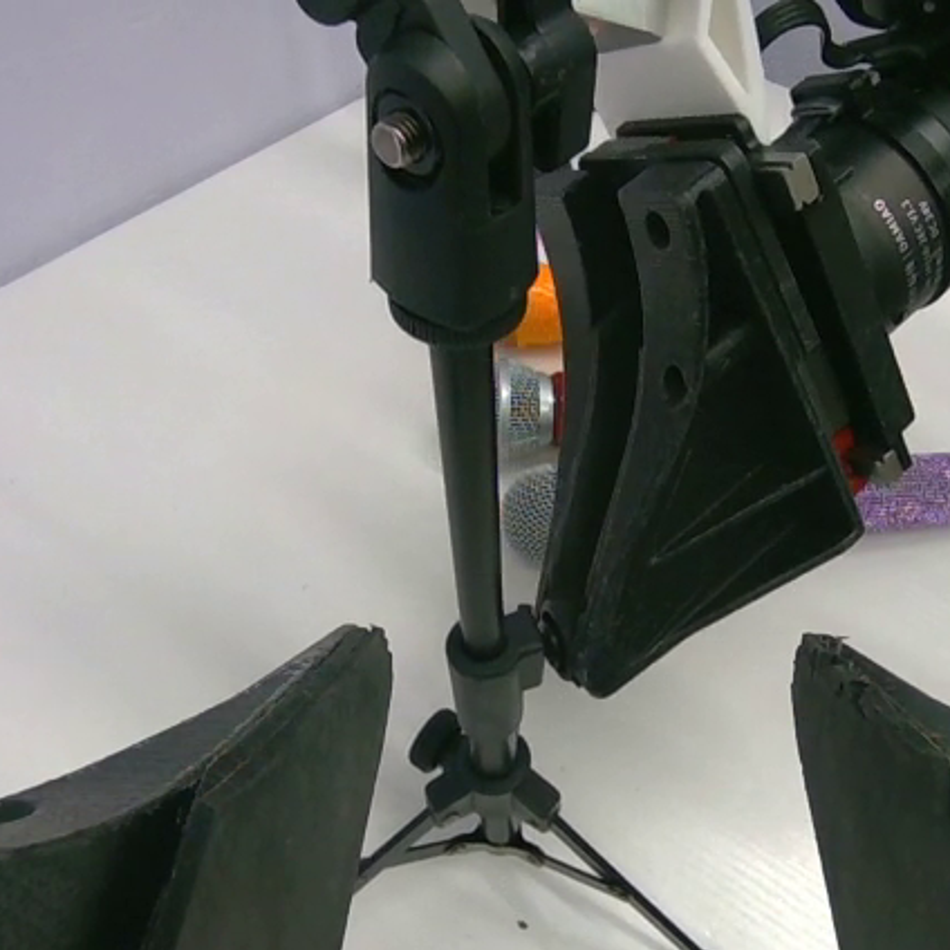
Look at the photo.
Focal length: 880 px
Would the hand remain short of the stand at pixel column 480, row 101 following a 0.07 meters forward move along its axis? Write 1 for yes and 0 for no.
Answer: 0
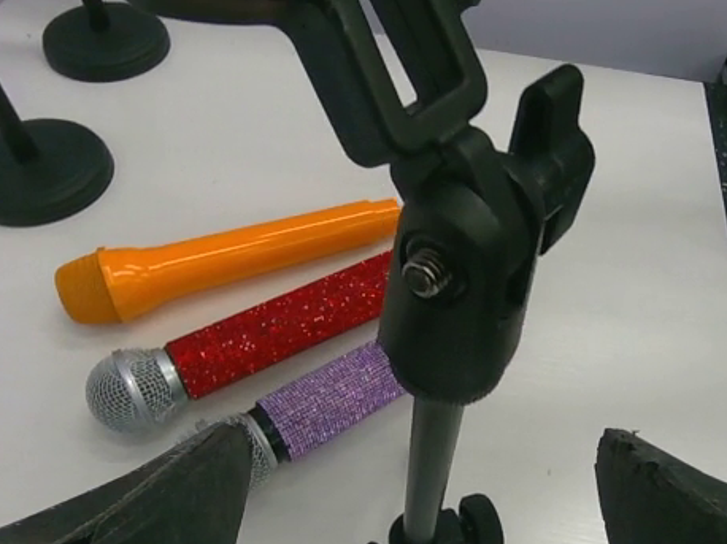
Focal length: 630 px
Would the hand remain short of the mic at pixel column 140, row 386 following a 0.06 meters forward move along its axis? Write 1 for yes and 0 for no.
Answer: 1
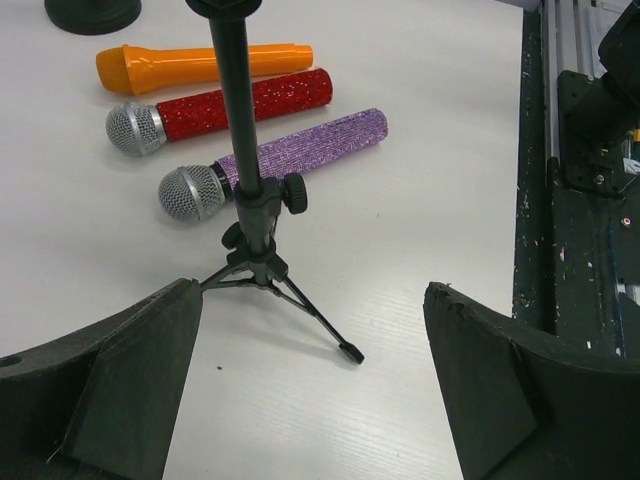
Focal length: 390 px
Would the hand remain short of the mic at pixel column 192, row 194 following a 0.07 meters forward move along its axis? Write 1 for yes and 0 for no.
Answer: 1
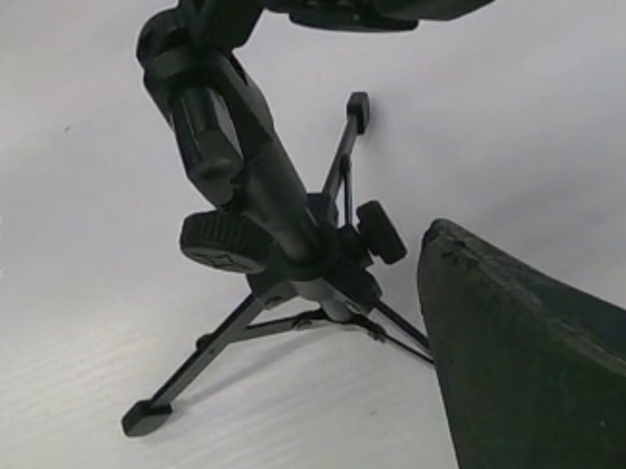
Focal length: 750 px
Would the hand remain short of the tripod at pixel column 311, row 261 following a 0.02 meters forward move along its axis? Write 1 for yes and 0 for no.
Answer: 1
